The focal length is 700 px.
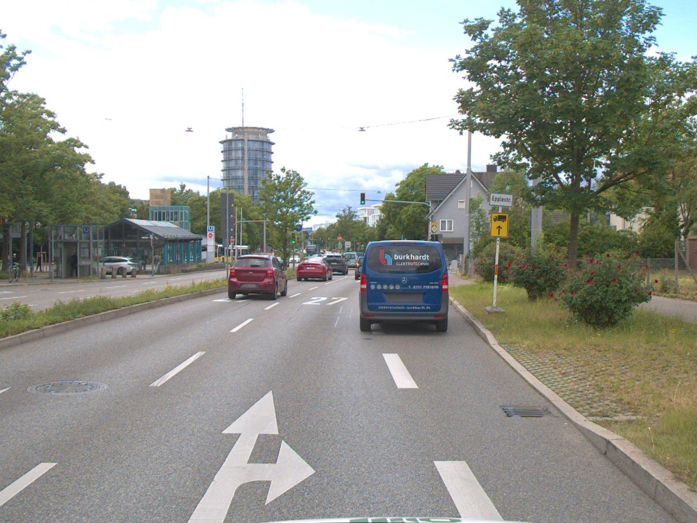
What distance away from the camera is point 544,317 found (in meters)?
16.1

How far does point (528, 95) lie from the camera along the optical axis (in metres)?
15.2

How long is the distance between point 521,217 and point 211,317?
35107 millimetres

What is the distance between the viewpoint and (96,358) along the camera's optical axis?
10.3 metres

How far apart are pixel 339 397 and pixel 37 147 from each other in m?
48.7

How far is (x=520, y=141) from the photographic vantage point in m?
15.8

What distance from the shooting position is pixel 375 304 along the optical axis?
45.4 ft

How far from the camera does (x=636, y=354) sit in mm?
10651

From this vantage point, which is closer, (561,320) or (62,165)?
(561,320)

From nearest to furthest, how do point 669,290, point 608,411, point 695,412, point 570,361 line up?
point 695,412 < point 608,411 < point 570,361 < point 669,290

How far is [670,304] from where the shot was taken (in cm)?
2023

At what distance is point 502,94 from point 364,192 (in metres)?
39.0

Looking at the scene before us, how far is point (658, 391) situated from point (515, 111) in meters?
9.34

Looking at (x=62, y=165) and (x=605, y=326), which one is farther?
(x=62, y=165)

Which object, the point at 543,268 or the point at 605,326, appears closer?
the point at 605,326

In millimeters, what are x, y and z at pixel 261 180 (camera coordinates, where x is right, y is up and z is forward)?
(-6247, 5573, 50727)

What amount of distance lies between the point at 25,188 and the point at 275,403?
140ft

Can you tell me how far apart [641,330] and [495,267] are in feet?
55.6

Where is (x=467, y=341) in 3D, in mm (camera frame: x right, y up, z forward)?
(2236, -1424, 13144)

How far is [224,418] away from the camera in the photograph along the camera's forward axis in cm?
680

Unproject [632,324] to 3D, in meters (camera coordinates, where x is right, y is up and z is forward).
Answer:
(5.51, -1.17, 13.49)

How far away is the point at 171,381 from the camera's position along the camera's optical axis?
8.58 meters

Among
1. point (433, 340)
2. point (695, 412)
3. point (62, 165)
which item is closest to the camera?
point (695, 412)
